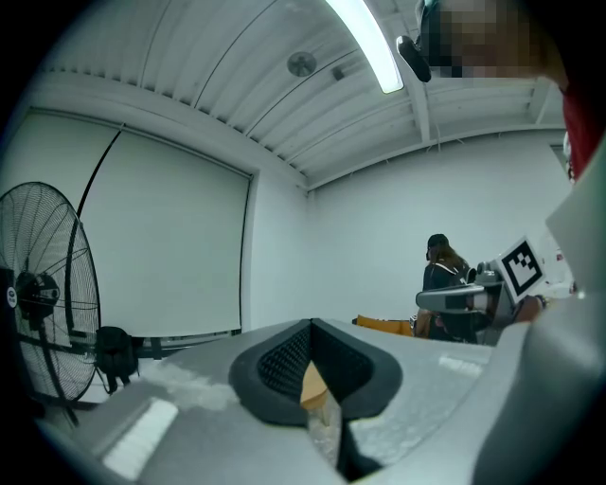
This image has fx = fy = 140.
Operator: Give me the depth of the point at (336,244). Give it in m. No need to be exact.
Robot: 2.05
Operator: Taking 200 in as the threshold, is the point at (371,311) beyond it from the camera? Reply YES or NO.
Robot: NO.
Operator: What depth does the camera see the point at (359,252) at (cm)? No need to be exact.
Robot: 183
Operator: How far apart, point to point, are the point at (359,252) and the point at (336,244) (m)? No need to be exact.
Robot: 0.36
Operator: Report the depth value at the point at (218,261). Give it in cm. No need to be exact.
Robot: 135
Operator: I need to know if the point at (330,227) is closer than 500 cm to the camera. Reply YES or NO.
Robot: YES.
